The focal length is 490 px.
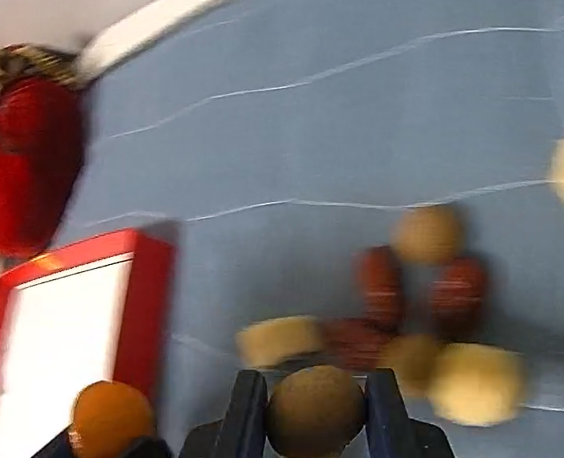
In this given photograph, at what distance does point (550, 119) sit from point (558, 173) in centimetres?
2.2

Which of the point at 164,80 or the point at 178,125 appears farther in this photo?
the point at 164,80

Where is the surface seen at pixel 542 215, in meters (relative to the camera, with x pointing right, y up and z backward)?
(0.087, 0.005, -0.149)

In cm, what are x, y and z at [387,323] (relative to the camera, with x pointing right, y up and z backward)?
(3.7, -3.4, -17.1)

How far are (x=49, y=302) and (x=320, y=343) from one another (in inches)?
10.73

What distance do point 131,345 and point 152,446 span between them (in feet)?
0.31

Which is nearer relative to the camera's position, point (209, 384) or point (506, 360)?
point (506, 360)

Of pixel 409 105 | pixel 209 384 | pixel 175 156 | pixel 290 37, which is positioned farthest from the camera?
pixel 175 156

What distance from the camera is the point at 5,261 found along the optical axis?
0.43 m

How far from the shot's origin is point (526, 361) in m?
0.14

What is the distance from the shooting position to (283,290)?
8.44 inches

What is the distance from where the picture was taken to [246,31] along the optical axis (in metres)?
0.30

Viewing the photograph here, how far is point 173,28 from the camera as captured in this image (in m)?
0.36

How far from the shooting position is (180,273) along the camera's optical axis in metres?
0.27

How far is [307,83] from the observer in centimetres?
24.4

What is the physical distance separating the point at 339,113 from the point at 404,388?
0.418 ft

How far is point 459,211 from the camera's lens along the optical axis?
0.558 ft

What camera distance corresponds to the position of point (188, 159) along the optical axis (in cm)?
29.3

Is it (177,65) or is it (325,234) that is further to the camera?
(177,65)

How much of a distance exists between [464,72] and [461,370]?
0.390 ft

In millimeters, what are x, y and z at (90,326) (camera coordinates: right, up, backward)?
(-129, -64, -308)

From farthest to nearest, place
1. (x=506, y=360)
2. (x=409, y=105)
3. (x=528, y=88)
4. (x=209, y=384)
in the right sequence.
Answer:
(x=209, y=384) → (x=409, y=105) → (x=528, y=88) → (x=506, y=360)

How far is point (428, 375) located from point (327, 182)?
0.10 meters
